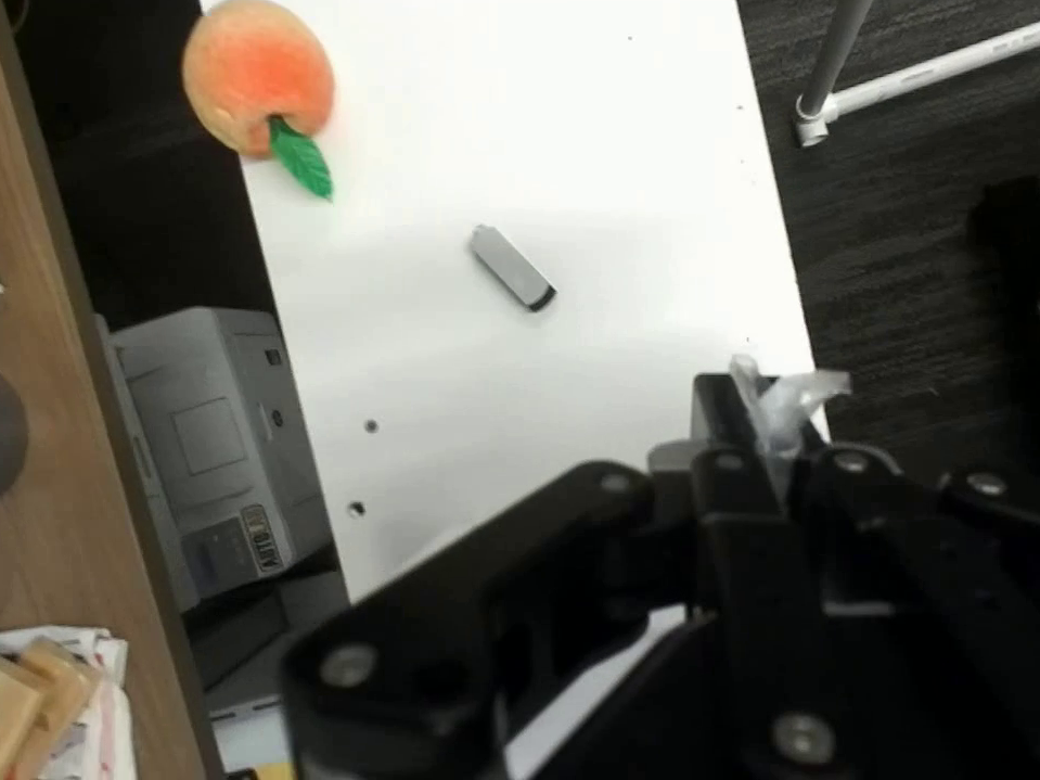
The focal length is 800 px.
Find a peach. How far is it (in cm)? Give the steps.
Pixel: (258, 73)
Edge pixels: (192, 105), (318, 42)
Size in the image = sqrt((318 - 192)^2 + (105 - 42)^2) = 141 px
True size: about 7.1 cm
Depth = focal length * true size / size in the image = 800 * 7.1 / 141 = 40.3 cm
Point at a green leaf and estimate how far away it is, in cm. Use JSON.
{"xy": [296, 152], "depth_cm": 42.9}
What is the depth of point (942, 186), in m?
1.19
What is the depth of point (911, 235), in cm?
120.2
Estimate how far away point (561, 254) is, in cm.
45.3
